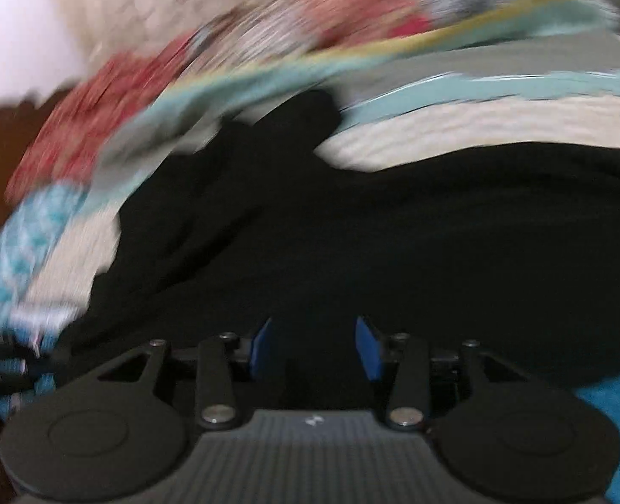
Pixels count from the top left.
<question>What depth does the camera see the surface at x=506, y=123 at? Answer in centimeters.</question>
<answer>around 27.3 cm</answer>
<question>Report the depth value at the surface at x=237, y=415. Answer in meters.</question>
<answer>around 0.056 m</answer>
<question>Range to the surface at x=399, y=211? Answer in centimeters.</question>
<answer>around 21.5 cm</answer>
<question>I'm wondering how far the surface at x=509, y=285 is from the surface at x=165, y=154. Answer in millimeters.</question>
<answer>around 738 mm</answer>
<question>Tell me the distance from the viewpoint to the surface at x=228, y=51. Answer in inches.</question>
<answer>around 25.6 in</answer>
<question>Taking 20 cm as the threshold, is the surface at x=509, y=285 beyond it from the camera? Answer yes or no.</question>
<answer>no</answer>
